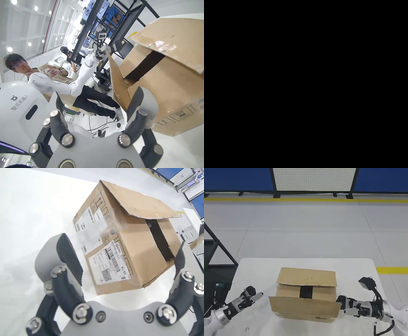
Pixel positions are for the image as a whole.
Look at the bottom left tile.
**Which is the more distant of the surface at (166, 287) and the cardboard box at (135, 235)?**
The surface at (166, 287).

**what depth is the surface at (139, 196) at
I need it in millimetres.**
290 mm.

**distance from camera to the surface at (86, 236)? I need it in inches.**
12.3 in.

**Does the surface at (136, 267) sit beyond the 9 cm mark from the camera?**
Yes.

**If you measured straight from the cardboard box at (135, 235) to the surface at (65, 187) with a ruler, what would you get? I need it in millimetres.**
313 mm.

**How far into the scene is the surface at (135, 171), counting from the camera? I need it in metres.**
2.491 m.

